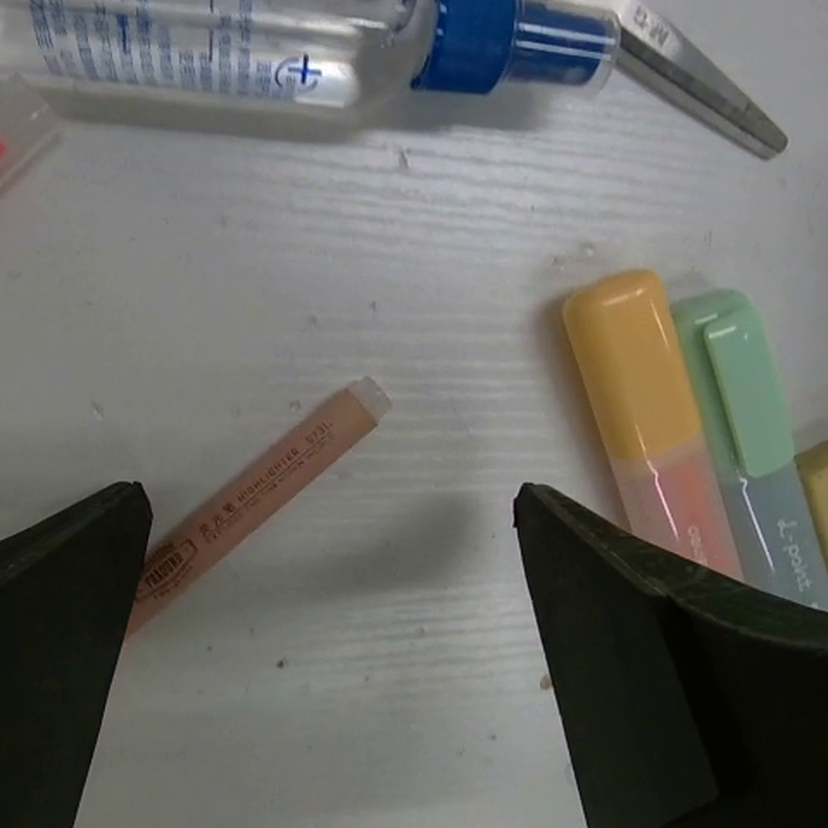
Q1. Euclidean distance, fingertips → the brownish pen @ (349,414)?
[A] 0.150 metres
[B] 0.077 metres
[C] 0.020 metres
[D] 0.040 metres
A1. [C]

